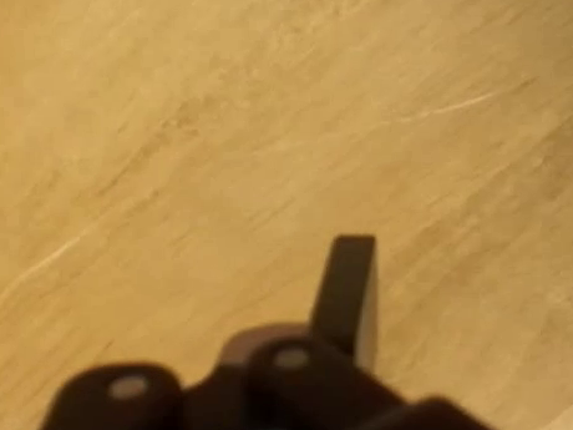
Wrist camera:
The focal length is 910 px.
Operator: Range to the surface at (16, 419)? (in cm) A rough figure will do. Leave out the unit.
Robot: 36
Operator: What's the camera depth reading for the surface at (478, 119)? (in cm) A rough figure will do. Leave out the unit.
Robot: 25
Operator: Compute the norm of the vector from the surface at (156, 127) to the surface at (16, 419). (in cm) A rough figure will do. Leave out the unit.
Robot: 14
